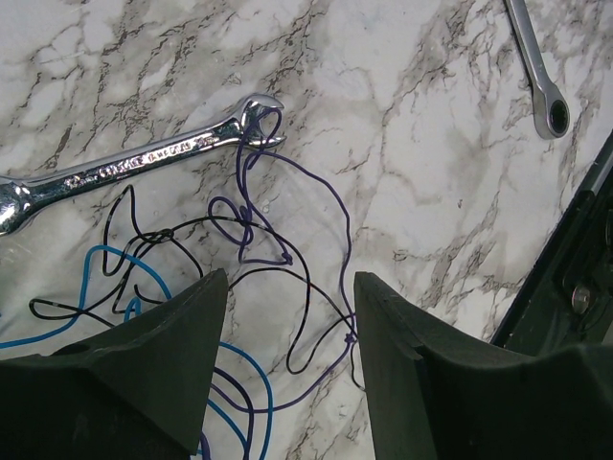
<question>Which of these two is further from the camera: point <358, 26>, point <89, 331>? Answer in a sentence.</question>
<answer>Given point <358, 26> and point <89, 331>, the farther one from the lens is point <358, 26>.</answer>
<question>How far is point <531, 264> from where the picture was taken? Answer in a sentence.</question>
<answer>Point <531, 264> is at a depth of 32.9 centimetres.</answer>
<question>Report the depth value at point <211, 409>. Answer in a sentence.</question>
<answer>From where the picture was taken, point <211, 409> is about 19.7 centimetres away.</answer>
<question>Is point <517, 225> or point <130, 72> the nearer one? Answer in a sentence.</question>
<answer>Between point <517, 225> and point <130, 72>, the lens is nearest to point <130, 72>.</answer>
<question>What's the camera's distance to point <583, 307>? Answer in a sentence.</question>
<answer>Point <583, 307> sits 35.8 centimetres from the camera.</answer>
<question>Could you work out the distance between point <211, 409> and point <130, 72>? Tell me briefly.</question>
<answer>Straight-line distance, point <211, 409> to point <130, 72>: 17.2 centimetres.</answer>
